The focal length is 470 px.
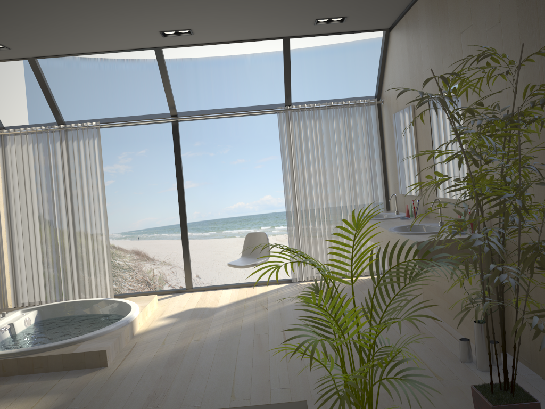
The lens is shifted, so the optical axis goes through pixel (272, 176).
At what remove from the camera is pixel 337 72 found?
51.3 ft

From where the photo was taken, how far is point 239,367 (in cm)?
322

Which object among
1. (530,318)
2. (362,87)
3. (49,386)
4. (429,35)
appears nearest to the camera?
(530,318)

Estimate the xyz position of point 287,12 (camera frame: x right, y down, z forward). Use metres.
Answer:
(0.13, -1.48, 4.27)

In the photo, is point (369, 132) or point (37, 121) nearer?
point (369, 132)

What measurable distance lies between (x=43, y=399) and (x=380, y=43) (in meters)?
14.4

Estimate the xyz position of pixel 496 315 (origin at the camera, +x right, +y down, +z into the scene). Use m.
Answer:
(1.47, 0.91, 3.08)

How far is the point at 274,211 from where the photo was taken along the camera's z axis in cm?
1591

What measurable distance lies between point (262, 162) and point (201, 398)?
13237mm

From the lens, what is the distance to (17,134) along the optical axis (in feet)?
18.1

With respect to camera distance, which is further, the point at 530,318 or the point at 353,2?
the point at 353,2

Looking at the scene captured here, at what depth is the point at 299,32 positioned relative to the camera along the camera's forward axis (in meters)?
4.89

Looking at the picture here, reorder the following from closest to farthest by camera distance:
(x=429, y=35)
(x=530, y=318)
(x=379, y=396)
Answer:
(x=530, y=318) → (x=379, y=396) → (x=429, y=35)

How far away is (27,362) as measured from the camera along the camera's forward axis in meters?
3.43

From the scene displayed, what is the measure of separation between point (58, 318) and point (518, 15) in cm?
483

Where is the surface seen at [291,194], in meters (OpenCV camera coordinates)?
(0.22, 0.21, 5.60)

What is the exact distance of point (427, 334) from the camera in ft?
11.6

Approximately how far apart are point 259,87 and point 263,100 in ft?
1.54

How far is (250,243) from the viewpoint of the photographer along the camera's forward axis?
538 centimetres

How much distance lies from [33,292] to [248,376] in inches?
140

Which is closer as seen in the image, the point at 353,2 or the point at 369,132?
the point at 353,2

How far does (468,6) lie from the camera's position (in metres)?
3.21

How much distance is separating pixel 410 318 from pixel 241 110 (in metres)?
4.28
